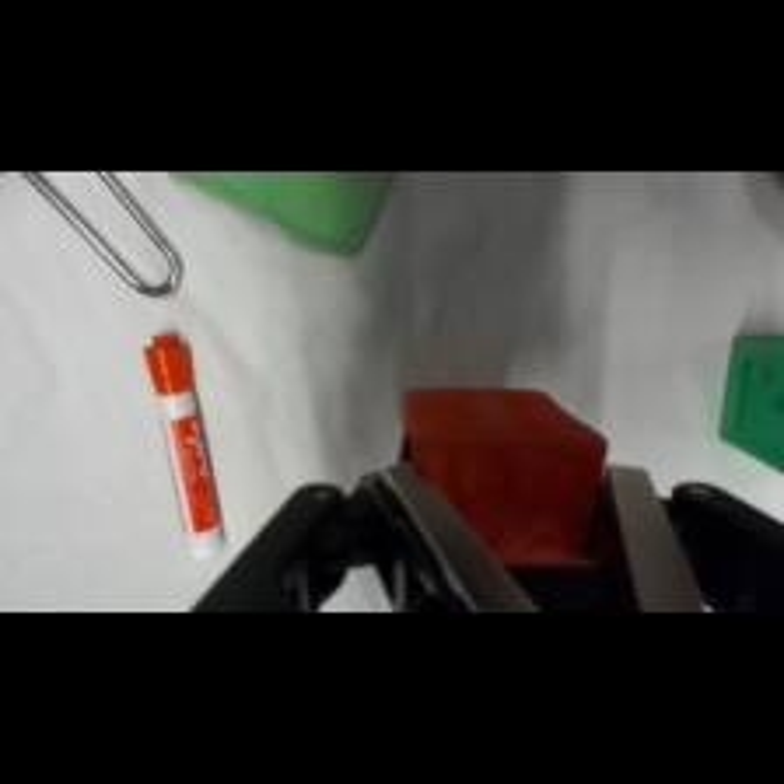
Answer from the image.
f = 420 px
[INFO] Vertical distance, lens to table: 21.3 cm
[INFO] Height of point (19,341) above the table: 0.0 cm
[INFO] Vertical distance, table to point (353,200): 1.5 cm
